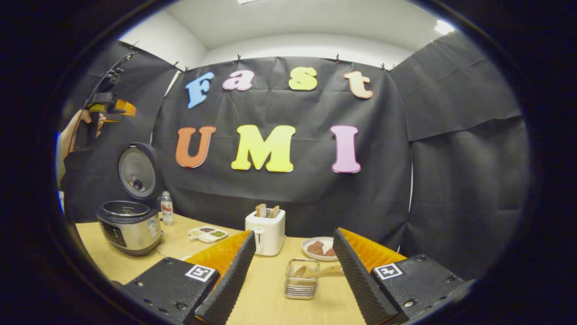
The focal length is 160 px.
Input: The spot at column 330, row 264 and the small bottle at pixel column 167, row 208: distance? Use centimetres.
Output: About 78.4 centimeters.
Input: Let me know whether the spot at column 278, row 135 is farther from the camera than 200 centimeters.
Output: Nope.
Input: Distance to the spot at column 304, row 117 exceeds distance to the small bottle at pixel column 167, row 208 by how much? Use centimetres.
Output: About 36.0 centimeters.
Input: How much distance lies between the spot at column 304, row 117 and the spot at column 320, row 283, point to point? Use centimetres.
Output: About 95.3 centimeters.
